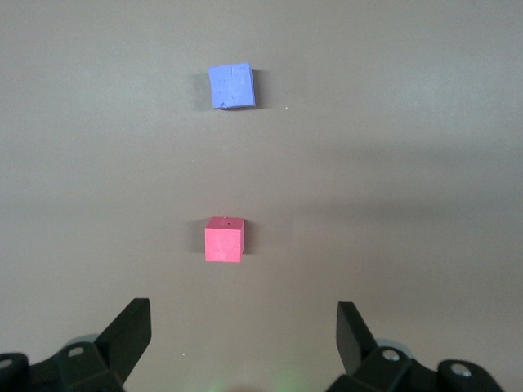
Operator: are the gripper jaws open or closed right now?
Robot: The jaws are open, with a wide gap between them.
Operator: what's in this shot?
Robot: A blue cube and a pink cube sit apart on a plain grey surface, with two black gripper fingers at the bottom edge.
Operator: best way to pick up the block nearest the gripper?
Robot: Grip it by two opposite sides.
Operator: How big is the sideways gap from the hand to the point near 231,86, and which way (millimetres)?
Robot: 38 left
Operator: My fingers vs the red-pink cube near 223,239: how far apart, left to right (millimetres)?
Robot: 58 left
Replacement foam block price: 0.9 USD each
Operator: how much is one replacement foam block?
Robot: One replacement foam block costs 0.9 USD.
